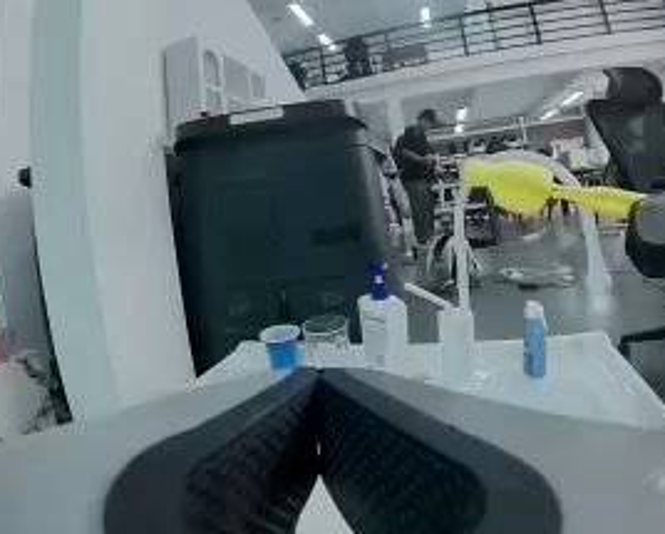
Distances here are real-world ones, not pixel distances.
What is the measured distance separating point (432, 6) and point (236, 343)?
6.81 m

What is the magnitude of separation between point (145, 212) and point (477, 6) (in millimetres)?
6914

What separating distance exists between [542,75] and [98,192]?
6.41m

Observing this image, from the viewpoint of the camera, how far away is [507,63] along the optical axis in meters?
5.07

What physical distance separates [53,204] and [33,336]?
37.87 inches

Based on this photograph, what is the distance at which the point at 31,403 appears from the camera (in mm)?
767

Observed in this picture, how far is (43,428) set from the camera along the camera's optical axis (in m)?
0.79

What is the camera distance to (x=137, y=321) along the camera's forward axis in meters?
0.76

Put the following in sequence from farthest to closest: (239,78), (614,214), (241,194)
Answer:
(239,78) > (241,194) > (614,214)

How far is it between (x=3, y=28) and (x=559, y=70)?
660.9cm

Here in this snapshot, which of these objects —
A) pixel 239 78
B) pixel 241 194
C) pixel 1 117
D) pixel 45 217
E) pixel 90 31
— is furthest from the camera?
pixel 239 78

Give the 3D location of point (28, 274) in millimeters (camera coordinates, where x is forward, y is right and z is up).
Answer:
(1244, -1189, -83)

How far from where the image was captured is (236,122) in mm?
788

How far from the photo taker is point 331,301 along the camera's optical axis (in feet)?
3.04

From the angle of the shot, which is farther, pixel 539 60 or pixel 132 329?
pixel 539 60

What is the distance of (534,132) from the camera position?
18.006 ft

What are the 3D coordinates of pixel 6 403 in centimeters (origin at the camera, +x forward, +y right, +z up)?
(70.7, -74.3, -35.9)

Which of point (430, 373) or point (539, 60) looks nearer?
point (430, 373)

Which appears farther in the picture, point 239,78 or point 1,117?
point 239,78

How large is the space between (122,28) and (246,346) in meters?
0.77

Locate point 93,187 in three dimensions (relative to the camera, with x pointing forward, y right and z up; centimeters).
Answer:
(63.1, -46.1, 13.7)

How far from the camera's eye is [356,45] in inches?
218.38

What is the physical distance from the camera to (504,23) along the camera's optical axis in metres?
5.04
